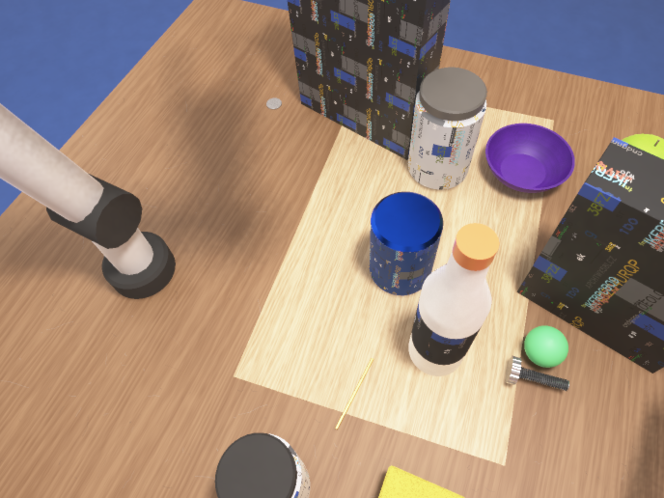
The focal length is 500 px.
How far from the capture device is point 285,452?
40.6cm

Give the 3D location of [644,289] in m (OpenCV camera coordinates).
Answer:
(0.278, 0.035, 0.444)

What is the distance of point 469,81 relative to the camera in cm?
55.9

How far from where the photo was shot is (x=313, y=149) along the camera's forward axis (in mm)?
705

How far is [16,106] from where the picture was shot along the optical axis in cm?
171.3

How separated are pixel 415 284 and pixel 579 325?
0.18m

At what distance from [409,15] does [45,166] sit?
0.37 meters

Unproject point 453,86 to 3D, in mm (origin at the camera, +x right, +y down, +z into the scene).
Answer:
(136, -183, 557)

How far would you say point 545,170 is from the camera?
66.1cm

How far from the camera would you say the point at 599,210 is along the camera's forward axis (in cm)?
41.1

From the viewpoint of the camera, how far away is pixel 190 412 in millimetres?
533

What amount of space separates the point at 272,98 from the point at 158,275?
33.1 cm

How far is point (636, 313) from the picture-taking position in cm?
47.4

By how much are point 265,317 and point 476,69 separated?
50.3 cm
